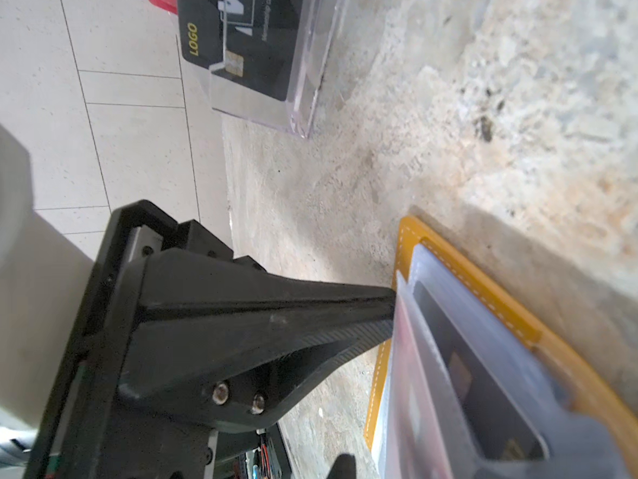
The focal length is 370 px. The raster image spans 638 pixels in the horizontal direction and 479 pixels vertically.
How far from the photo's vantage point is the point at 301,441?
1.031ft

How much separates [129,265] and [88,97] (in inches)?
21.23

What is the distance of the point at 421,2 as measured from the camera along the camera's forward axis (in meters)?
0.101

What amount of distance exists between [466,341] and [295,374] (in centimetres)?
7.2

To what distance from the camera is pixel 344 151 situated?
16.3cm

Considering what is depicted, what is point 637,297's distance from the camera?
0.171 ft

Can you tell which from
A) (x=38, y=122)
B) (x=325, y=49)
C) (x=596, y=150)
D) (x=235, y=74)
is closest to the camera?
(x=596, y=150)

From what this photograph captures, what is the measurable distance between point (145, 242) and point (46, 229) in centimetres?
3.1

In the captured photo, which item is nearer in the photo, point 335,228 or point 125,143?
point 335,228

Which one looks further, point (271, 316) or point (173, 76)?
point (173, 76)

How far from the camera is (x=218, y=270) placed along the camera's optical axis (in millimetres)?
123

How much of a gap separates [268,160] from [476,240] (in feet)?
0.794

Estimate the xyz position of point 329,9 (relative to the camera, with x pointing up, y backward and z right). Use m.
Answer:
(0.087, -0.156, 0.005)

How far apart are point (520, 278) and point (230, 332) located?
0.080 m

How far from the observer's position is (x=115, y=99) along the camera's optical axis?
583mm

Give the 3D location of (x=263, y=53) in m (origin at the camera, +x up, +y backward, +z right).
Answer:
(0.084, -0.192, -0.025)

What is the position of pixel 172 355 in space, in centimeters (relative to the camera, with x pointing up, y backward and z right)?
(-3.1, -11.0, -4.0)

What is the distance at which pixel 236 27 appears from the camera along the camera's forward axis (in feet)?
0.607

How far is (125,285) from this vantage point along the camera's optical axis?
0.419 ft

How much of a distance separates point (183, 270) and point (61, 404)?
0.151 ft

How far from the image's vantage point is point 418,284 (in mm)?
107

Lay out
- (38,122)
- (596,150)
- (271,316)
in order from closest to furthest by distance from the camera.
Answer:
(596,150) → (271,316) → (38,122)

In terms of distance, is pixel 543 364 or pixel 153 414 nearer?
pixel 543 364
